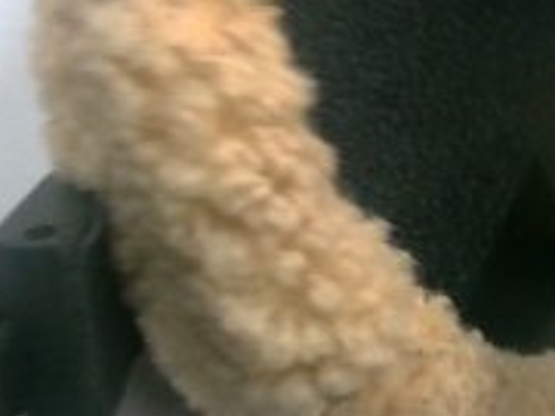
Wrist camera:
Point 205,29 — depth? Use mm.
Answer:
73 millimetres
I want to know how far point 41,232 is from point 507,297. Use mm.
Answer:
63 millimetres
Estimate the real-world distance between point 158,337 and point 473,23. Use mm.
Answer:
65 millimetres
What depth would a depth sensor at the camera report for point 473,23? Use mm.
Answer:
100 millimetres
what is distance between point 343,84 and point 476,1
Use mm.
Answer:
32 millimetres
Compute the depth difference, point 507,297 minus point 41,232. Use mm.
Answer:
22 millimetres
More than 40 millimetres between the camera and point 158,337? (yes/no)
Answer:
yes
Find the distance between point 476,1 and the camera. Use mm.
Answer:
102 millimetres
